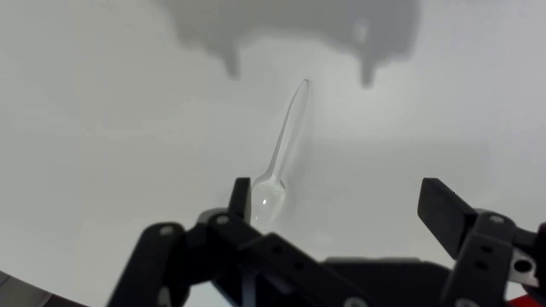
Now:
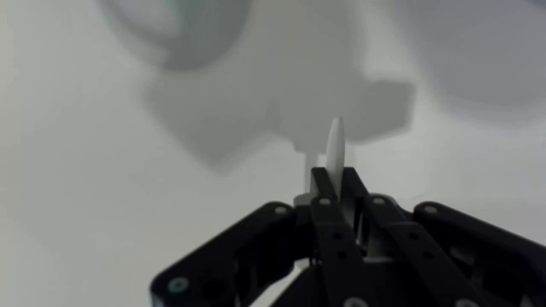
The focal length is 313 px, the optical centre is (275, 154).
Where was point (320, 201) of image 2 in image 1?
on the gripper
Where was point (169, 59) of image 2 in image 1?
out of view
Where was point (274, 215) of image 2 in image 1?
on the gripper
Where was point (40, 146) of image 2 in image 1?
out of view
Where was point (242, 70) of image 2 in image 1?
out of view
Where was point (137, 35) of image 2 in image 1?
out of view
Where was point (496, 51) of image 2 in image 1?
out of view
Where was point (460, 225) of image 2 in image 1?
on the gripper
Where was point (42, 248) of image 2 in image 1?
out of view
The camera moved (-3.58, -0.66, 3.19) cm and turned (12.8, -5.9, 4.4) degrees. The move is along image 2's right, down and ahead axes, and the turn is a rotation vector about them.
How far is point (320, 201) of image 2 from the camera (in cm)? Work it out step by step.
In image 1: it moves with the camera, so can't triangulate
Depth by eye: about 12.8 cm
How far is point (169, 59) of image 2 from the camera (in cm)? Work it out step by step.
In image 1: out of view, so can't triangulate
Depth by eye: about 21.1 cm
